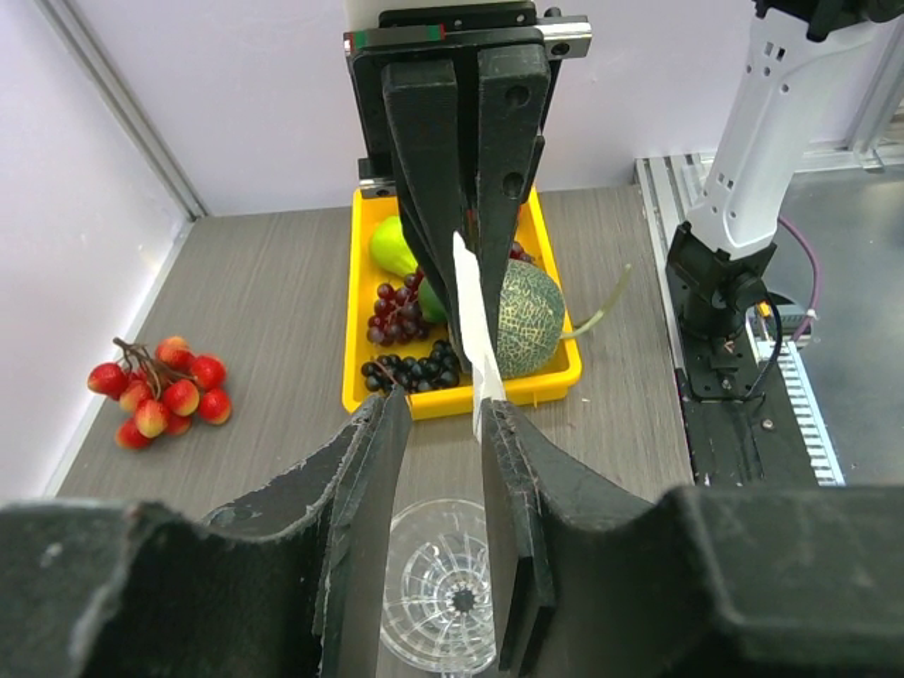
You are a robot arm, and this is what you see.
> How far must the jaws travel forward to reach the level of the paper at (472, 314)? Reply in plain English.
The forward offset of the paper at (472, 314) from the gripper's fingertips along the tool axis is 6.0 centimeters.
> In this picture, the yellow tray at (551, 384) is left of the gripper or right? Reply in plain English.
In the photo, the yellow tray at (551, 384) is found to the right of the gripper.
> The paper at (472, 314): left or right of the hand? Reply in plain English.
Horizontally, the paper at (472, 314) is offset from the gripper to the right.
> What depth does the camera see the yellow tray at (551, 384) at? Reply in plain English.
As far as I can tell, the yellow tray at (551, 384) is 55.1 centimeters from the camera.
